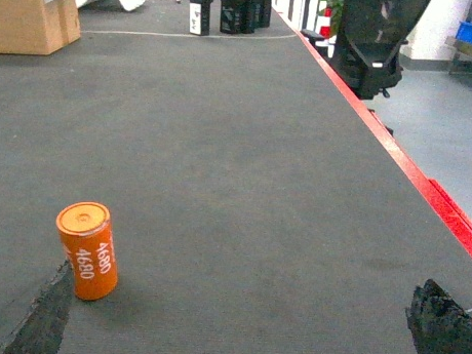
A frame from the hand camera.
<question>Which sits closer to the camera, the red strip at (401, 156) or the orange cap at (86, 251), in this frame?</question>
<answer>The orange cap is nearer the lens.</answer>
<question>In the real world, how wide is the orange cap at (86, 251)? Round it.</question>
<answer>roughly 4 cm</answer>
<question>Tell me the actual length of the orange cap at (86, 251). Round it.</question>
<answer>Approximately 9 cm.</answer>
